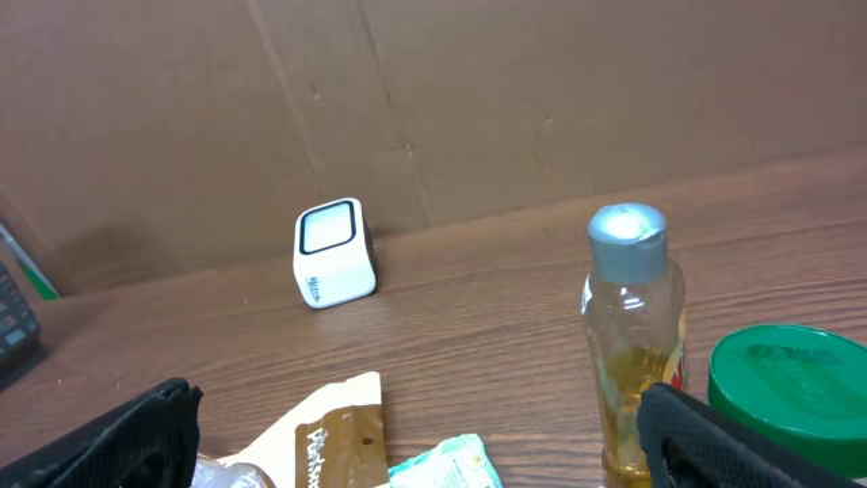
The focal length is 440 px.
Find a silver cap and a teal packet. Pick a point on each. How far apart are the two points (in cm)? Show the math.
Silver cap: pixel (627, 232), depth: about 17.8 cm
Teal packet: pixel (453, 466), depth: about 26.0 cm
Offset in the image plane: about 15.3 cm
Depth offset = 26.0 - 17.8 = 8.2 cm
Total distance = sqrt(offset in the image plane^2 + depth offset^2) = sqrt(15.3^2 + 8.2^2) = 17.4 cm
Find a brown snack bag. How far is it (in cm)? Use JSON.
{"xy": [320, 449], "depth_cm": 28.7}
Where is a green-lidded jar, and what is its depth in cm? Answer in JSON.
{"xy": [787, 385], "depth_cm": 18.6}
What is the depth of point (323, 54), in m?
0.569
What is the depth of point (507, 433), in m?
0.299
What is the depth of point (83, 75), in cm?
65.2
